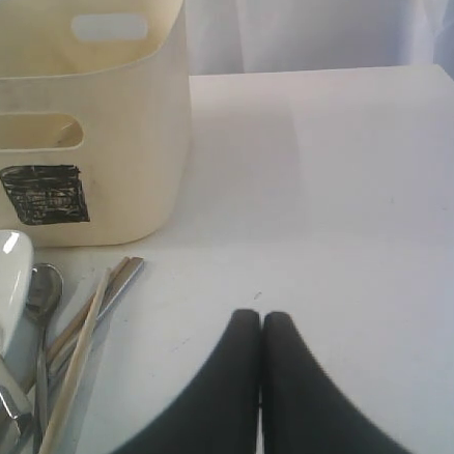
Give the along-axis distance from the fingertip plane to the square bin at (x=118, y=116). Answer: ~8.8 in.
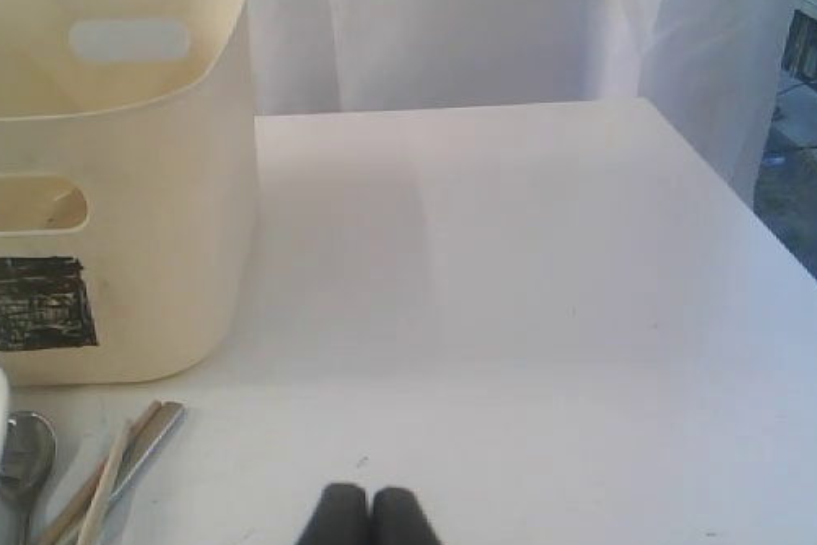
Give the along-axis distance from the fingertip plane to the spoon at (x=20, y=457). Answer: ~8.1 in.
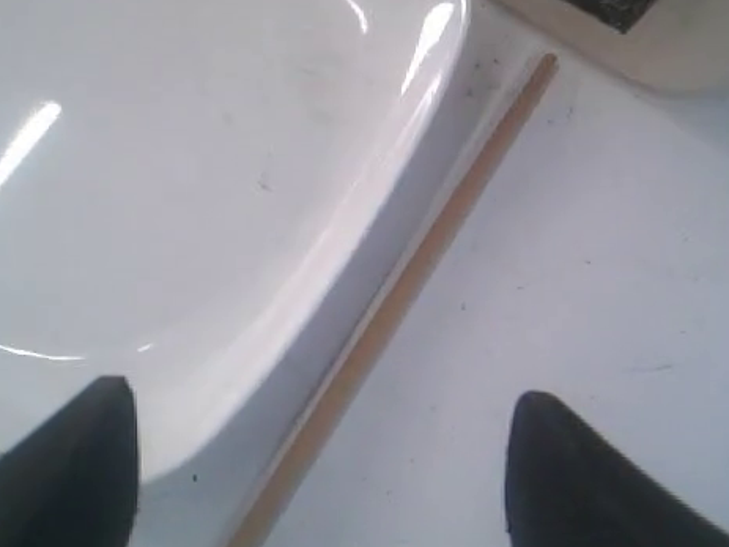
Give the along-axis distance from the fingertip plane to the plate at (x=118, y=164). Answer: ~7.1 in.
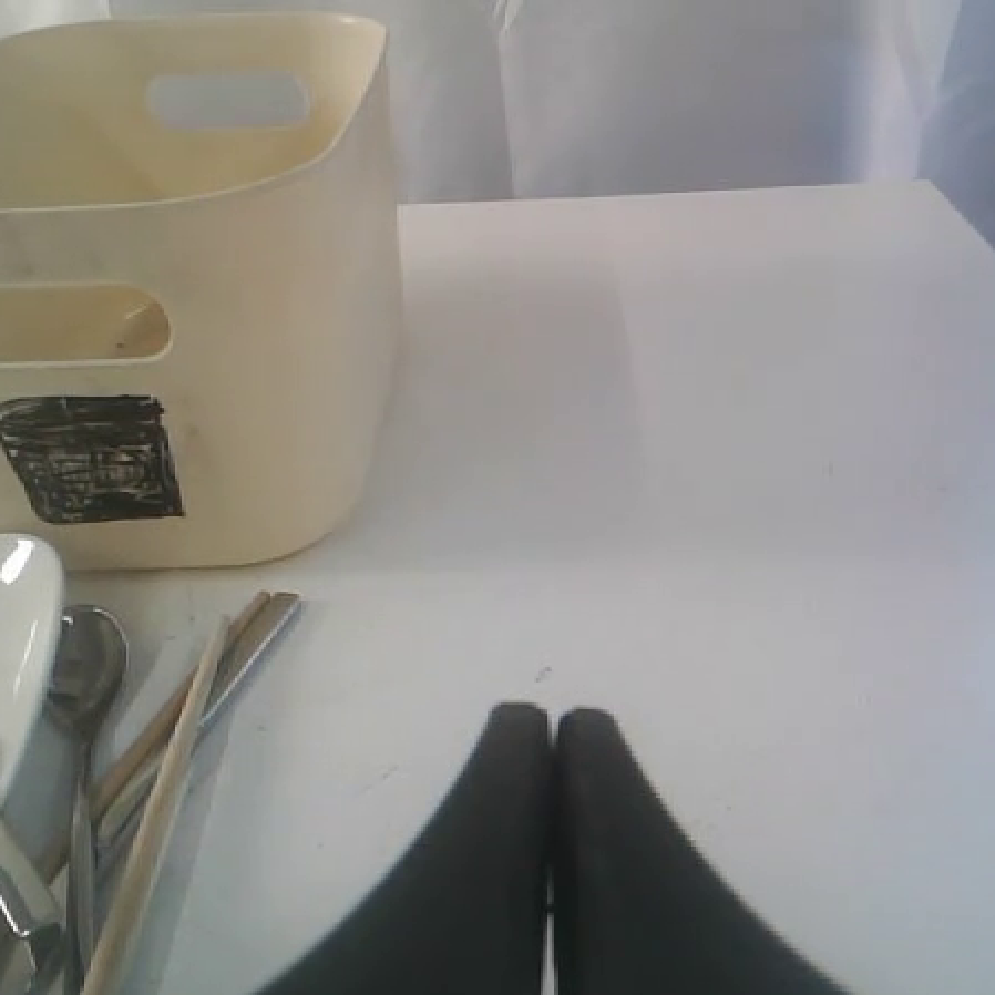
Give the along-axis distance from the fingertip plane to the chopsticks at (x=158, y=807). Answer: ~5.8 in.
